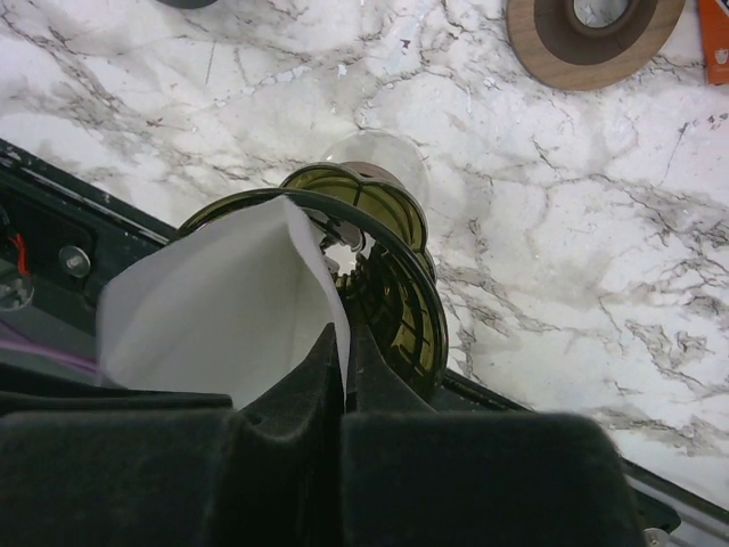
Give me the depth of point (647, 524). (Unit: centimetres) A rough figure will do. Digits only.
43
how far is point (647, 524) from point (55, 506) in real life
(Unit: centimetres) A rough figure will do. Digits only.
55
distance camera point (174, 56)
(Unit: centimetres) A rough figure will do. Digits only.
32
Which object has the greater depth, point (620, 250) or point (55, 506)?
point (620, 250)
Find the depth of point (277, 121). (Unit: centimetres) A rough figure will do. Digits only.
33
What is the distance between point (620, 250) and point (526, 383), measured point to point? (Unit: centimetres) A rough figure will do. Digits only.
14
Can you measure point (277, 121) to point (664, 349)? (Unit: centimetres) A rough figure will do. Digits only.
36
Range to point (664, 349)? (Unit: centimetres) A rough figure will do. Digits only.
36
